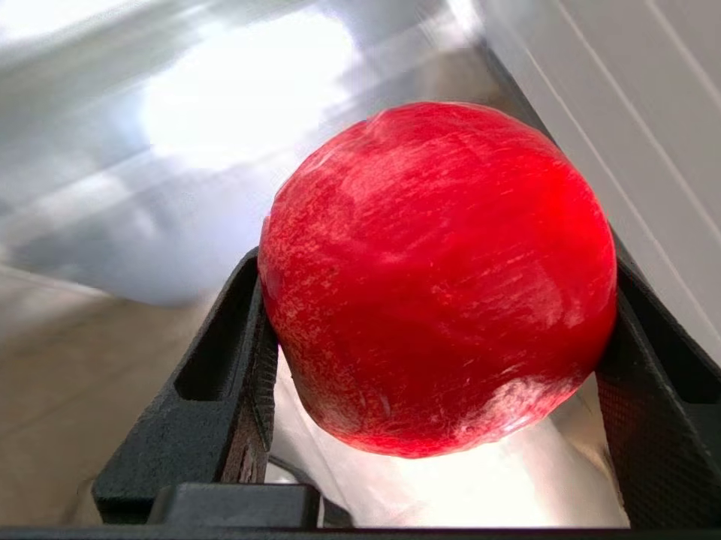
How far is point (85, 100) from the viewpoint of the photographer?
18.27 inches

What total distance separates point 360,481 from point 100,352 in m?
0.682

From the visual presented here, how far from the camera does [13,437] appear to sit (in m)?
1.154

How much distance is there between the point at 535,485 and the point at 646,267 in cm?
93.4

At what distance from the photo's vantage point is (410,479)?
3.736 feet

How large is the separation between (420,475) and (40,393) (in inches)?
35.55

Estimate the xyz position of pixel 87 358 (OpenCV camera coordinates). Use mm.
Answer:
(-640, 207, 1187)

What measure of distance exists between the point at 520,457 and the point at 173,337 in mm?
875

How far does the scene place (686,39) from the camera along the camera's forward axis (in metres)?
0.240

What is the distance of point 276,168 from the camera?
74.2cm

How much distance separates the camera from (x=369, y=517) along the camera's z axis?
1095 millimetres

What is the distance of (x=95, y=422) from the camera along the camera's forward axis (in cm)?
116.0

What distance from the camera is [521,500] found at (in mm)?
1124

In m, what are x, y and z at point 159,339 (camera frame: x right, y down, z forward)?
(-0.476, 0.165, 1.194)

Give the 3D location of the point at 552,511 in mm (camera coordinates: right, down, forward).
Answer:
(453, 570, 1117)

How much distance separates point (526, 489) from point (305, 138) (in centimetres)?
95.0

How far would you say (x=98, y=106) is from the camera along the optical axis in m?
0.473

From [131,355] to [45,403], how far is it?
214 mm
